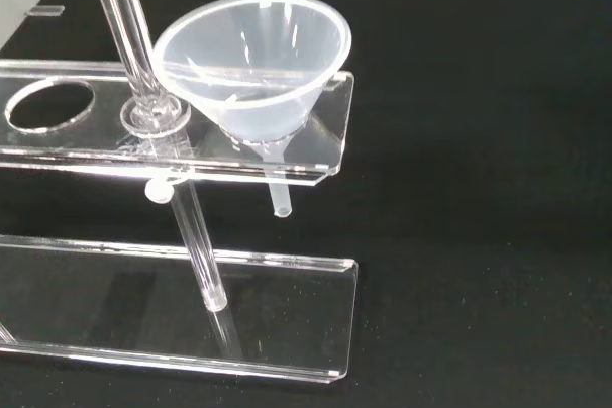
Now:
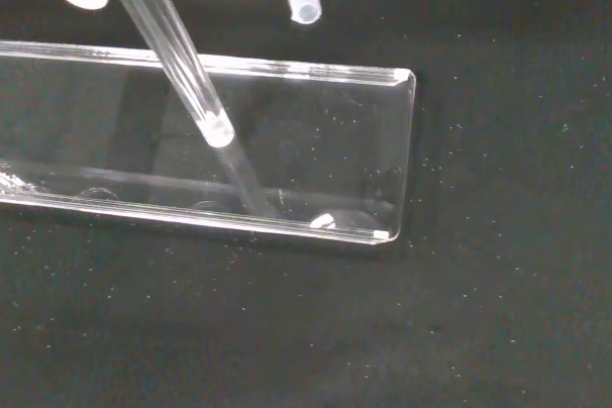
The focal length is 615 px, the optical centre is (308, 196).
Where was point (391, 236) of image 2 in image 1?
[341, 374]
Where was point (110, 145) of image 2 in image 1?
[132, 312]
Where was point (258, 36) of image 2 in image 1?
[246, 237]
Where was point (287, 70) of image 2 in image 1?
[265, 258]
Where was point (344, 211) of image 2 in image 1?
[306, 357]
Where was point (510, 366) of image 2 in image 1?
out of view
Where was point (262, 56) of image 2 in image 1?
[246, 249]
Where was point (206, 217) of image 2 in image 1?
[199, 364]
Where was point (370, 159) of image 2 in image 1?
[325, 320]
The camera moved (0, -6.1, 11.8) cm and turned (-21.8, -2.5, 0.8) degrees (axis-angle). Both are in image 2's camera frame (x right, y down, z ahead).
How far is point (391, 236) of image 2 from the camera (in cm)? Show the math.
Match in image 1: (341, 374)
Lens distortion: small
Corrected for the turn = (341, 374) rotated by (21.8, 2.5, -0.8) degrees = (367, 135)
Shift in y = 135 − 236 = -101 px
Pixels from centre = 135 − 196 = -61 px
Depth = (focal length × move down − pixels from centre × move ahead) ÷ shift = (615 × (-6.1) − (-61) × 11.8) ÷ (-101) = (-3751.5 − (-719.8)) ÷ (-101) = -3031.7 ÷ (-101) = 30.0 cm
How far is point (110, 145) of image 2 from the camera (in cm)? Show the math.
Match in image 1: (132, 312)
Lens distortion: small
Corrected for the turn = (132, 312) rotated by (21.8, 2.5, -0.8) degrees = (161, 77)
Shift in y = 77 − 145 = -68 px
Pixels from centre = 77 − 196 = -119 px
Depth = (focal length × move down − pixels from centre × move ahead) ÷ shift = (615 × (-6.1) − (-119) × 11.8) ÷ (-68) = (-3751.5 − (-1404.2)) ÷ (-68) = -2347.3 ÷ (-68) = 34.5 cm
